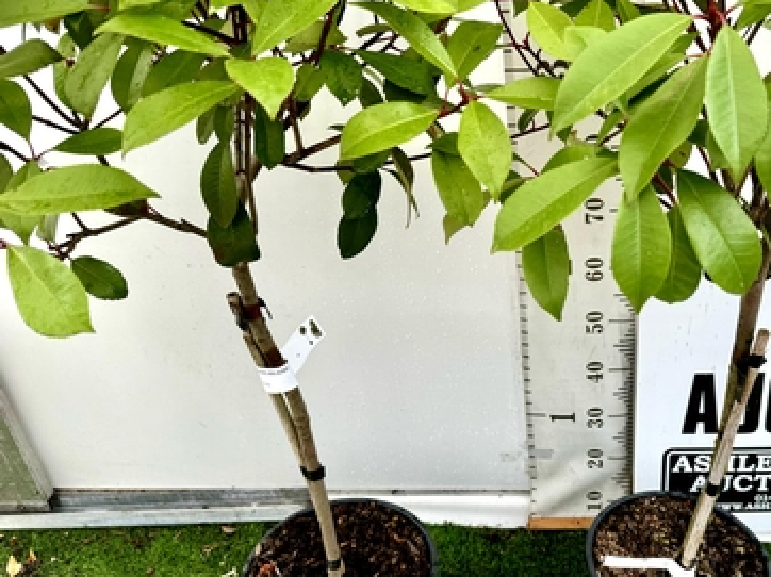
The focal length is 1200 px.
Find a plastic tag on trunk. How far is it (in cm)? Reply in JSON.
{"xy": [652, 563], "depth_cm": 183.6}
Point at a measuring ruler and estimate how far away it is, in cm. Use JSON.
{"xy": [578, 369], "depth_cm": 212.1}
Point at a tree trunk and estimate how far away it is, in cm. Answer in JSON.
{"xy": [733, 409], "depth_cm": 166.0}
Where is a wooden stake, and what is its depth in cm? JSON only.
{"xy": [286, 411], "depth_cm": 171.0}
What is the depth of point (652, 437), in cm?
213.3
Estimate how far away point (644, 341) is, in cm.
204.5
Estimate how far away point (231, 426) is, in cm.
222.5
